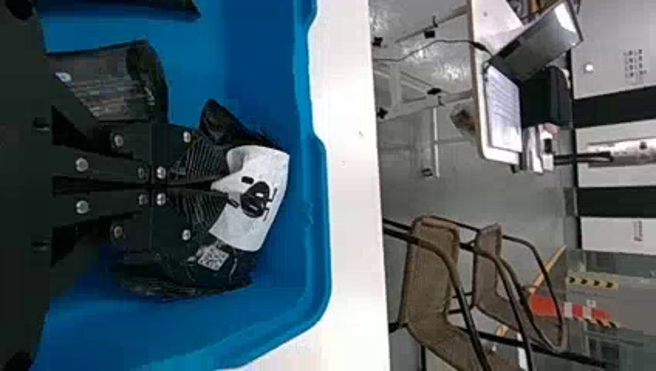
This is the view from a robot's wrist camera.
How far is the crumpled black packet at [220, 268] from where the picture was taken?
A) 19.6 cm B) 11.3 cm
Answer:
A
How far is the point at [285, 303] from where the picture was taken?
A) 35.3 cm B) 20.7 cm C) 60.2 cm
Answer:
B
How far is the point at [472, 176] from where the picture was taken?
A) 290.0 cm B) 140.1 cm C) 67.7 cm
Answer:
A
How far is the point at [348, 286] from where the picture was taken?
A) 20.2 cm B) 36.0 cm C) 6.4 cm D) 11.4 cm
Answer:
B
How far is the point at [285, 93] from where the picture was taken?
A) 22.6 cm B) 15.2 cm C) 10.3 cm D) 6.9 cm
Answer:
A
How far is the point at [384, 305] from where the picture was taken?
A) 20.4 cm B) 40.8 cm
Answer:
B
